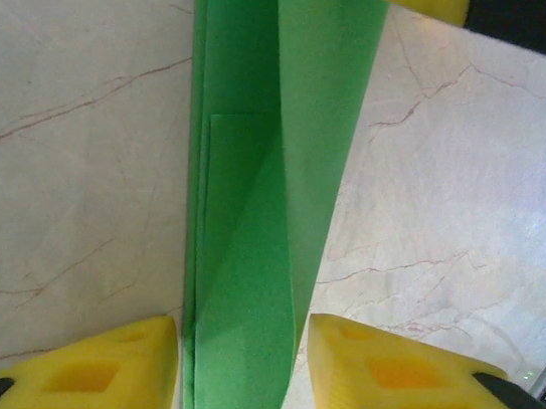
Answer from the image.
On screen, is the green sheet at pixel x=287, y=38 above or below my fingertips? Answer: above
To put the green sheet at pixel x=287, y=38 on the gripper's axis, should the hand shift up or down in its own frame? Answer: up
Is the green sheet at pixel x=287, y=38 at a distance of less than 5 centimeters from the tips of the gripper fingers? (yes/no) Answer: no
